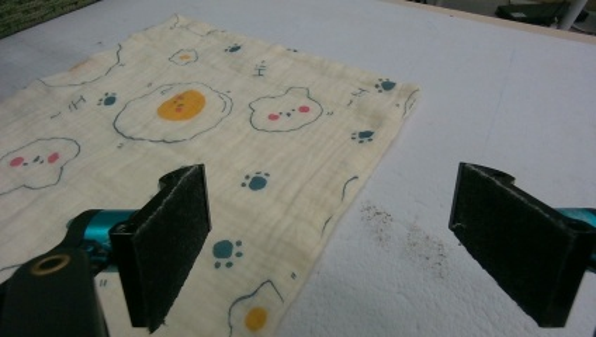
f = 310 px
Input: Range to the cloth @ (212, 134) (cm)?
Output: 21.7cm
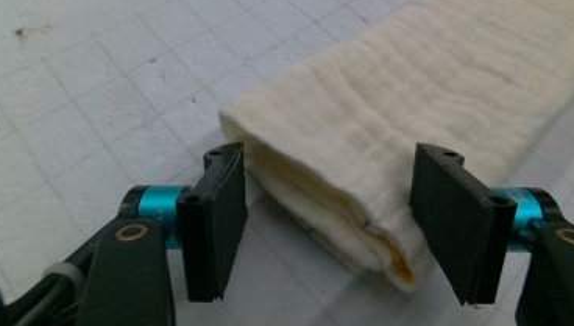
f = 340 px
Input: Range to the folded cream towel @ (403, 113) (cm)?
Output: 10.9cm
